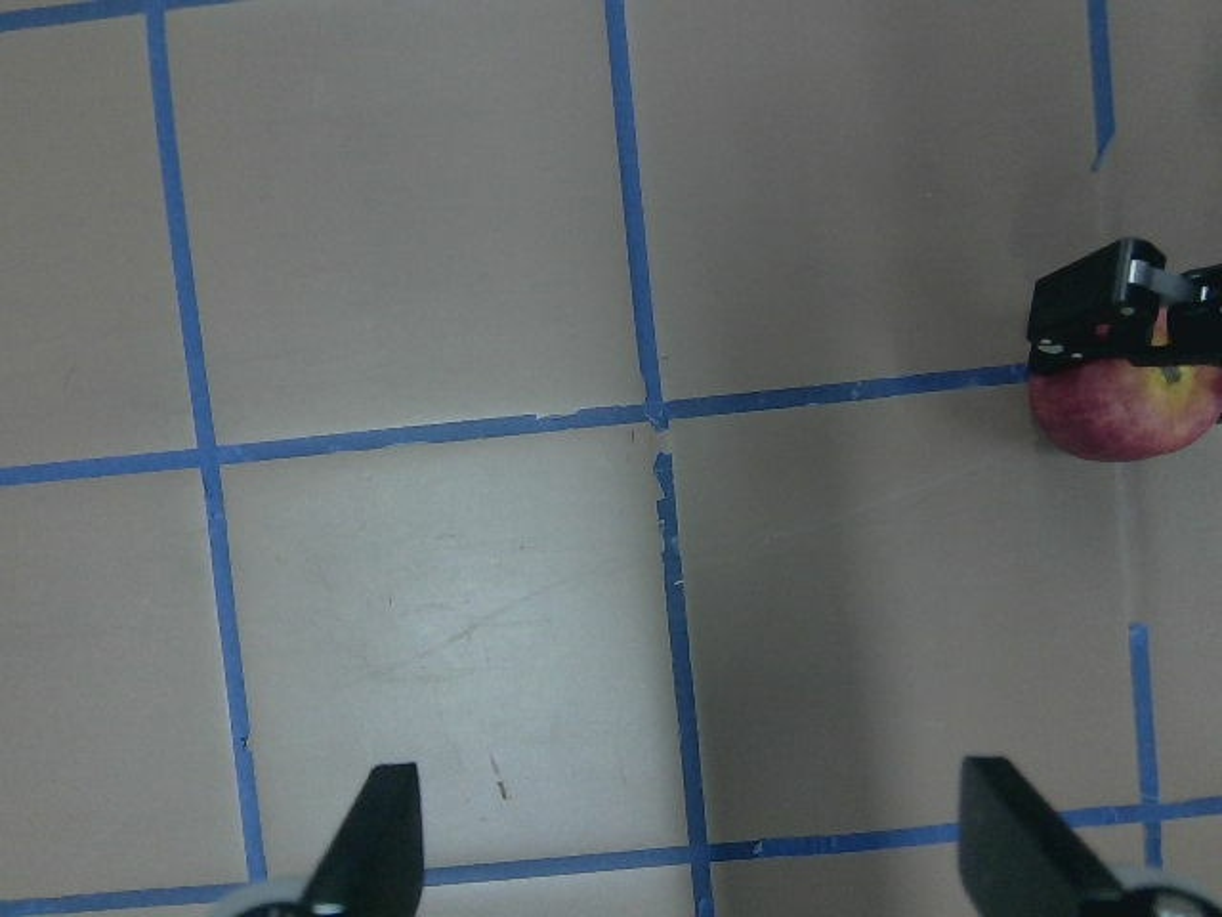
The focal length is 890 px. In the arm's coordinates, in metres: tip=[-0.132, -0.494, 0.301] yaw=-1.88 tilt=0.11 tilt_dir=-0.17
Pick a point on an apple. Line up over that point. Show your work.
Apple: pixel (1100, 409)
Going straight down, the gripper lands at: (654, 566)
Offset right in the picture: about 0.204 m
Offset up in the picture: about 0.074 m
Picture right, in the arm's axes = (cos(yaw), sin(yaw)) = (cos(-1.88), sin(-1.88)) = (-0.304, -0.953)
Picture up, in the arm's axes = (-sin(yaw), cos(yaw)) = (0.953, -0.304)
Move = offset right * picture right + offset up * picture up = 0.204 * (-0.304, -0.953) + 0.074 * (0.953, -0.304) = (0.009, -0.217) m
Goal = tip + move = (-0.132, -0.494) + (0.009, -0.217) = (-0.123, -0.711) m
Distance to move = sqrt(0.009^2 + (-0.217)^2) = 0.217 m
Lined up before the move (within 0.02 m)? 0.217 >= 0.02, so no
